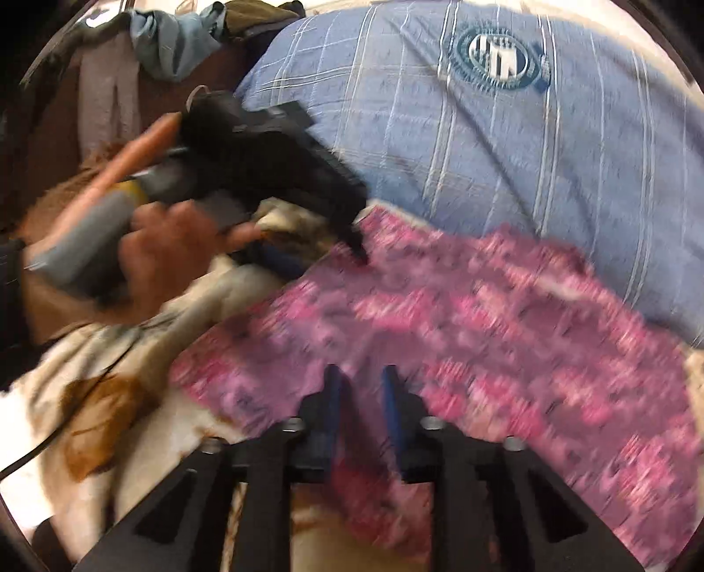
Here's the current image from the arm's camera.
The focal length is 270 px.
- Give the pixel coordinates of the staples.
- I can't find the staples in this picture.
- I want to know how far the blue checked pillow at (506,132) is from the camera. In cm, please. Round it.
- 25 cm.
